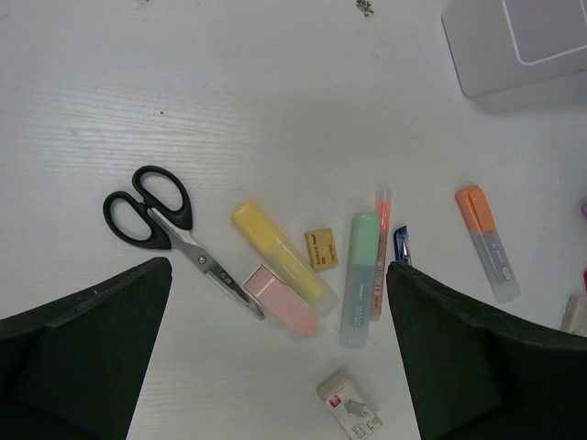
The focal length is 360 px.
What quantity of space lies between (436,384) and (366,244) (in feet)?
0.70

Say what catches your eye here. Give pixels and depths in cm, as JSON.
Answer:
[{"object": "scissors", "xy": [151, 214], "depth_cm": 28.3}]

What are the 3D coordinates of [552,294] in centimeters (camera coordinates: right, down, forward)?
(27.1, 7.1, 36.5)

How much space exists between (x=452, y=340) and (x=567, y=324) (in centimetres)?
36.9

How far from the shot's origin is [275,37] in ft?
1.04

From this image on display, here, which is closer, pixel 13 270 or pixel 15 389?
pixel 15 389

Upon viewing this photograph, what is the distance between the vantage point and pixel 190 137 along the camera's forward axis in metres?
0.30

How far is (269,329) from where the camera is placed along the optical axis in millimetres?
304

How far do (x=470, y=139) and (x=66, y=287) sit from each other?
383 millimetres

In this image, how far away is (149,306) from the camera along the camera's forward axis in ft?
0.42

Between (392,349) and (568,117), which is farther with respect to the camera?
(568,117)

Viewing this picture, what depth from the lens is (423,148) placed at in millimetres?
342

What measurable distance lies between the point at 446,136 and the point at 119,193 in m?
0.30

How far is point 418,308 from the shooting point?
0.11 m

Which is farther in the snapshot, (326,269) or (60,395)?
(326,269)

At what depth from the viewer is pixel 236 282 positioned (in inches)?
11.72

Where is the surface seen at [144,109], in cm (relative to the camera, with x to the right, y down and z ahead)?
(-11.8, -9.5, 29.0)

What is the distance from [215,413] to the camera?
291 mm
